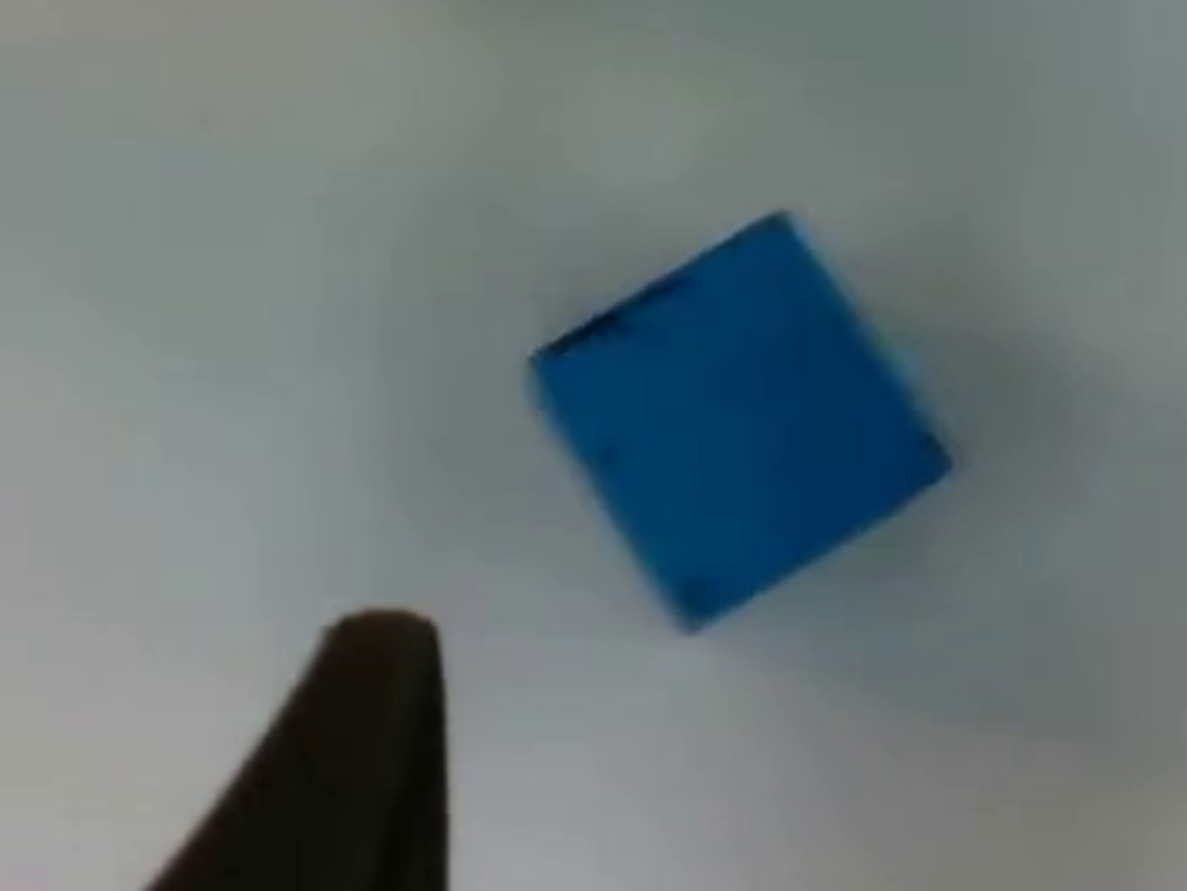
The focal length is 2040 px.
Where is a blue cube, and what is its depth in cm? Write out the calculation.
Location: (738, 418)
Edge pixels: (654, 282), (823, 553)
Span in pixels = sqrt((823 - 654)^2 + (553 - 282)^2) = 319 px
Actual span: about 5.0 cm
Depth = focal length * actual span / span in pixels = 2040 * 5.0 / 319 = 32.0 cm
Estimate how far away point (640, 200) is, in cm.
38.3
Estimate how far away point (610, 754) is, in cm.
35.8
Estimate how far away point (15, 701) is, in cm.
36.4
